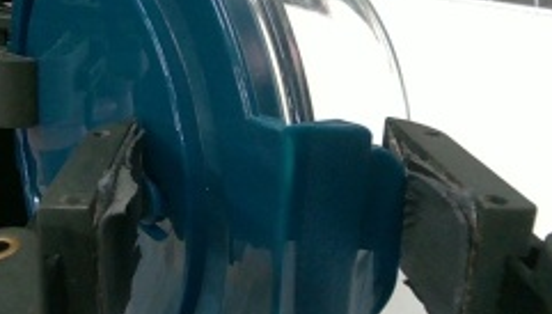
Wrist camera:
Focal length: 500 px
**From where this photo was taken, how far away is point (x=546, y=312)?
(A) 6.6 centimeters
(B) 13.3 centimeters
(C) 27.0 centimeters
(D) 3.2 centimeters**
(A)

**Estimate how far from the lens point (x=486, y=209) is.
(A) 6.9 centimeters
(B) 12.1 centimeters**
(A)

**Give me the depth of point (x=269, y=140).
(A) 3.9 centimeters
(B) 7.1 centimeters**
(B)

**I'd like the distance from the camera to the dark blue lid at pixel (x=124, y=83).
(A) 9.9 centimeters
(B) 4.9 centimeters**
(A)

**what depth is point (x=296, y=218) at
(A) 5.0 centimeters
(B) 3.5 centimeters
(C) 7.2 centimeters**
(C)

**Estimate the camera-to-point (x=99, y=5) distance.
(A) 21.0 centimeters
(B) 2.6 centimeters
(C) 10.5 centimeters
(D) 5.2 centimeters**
(C)

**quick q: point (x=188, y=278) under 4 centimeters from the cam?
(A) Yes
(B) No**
(B)

